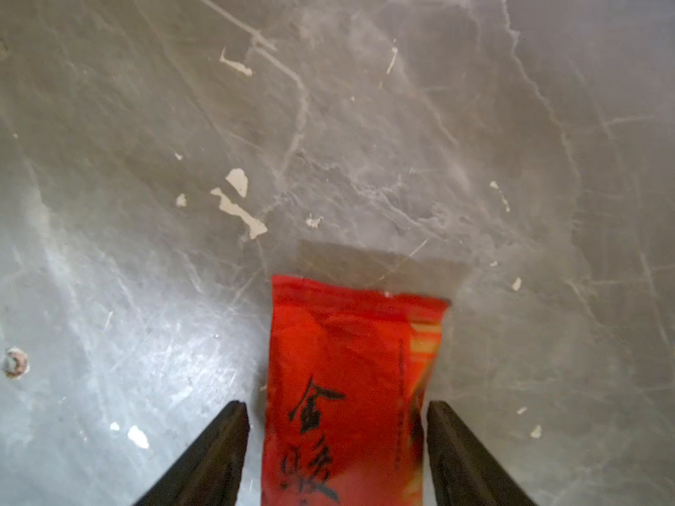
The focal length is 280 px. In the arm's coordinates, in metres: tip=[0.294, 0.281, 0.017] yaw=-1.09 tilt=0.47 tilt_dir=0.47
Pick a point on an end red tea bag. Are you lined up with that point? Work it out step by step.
End red tea bag: at (354, 341)
Where the gripper would land: (334, 416)
Gap right in the image ≈ 0.005 m
Gap up in the image ≈ 0.025 m
Image right, in the arm's axes = (cos(yaw), sin(yaw)) = (cos(-1.09), sin(-1.09)) = (0.462, -0.887)
Image up, in the arm's axes = (-sin(yaw), cos(yaw)) = (0.887, 0.462)
Move = gap right · image right + gap up · image up = 0.005 · (0.462, -0.887) + 0.025 · (0.887, 0.462) = (0.024, 0.007) m
Goal = tip + move = (0.294, 0.281) + (0.024, 0.007) = (0.318, 0.288) m
Length of the move = √(0.024² + 0.007²) = 0.025 m
Lined up (within 0.02 m)? 0.025 ≥ 0.02, so no
